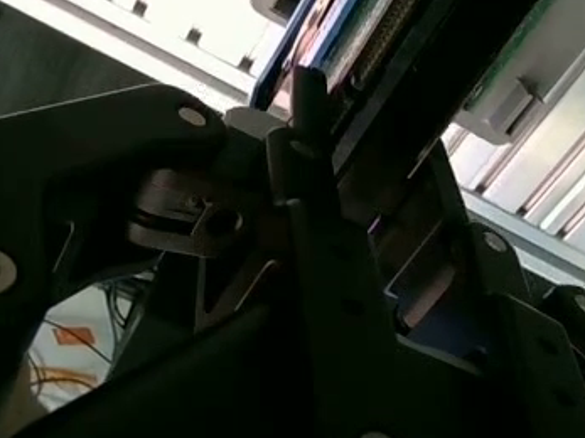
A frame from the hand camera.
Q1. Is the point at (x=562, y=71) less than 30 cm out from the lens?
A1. no

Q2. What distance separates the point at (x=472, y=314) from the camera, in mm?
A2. About 108 mm from the camera.

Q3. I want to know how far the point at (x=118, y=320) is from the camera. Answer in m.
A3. Somewhere near 1.479 m.

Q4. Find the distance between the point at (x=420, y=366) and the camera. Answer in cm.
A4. Depth: 8.9 cm.

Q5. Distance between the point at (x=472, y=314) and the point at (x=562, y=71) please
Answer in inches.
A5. About 15.0 in apart.

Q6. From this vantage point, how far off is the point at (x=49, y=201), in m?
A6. I'd estimate 0.087 m.

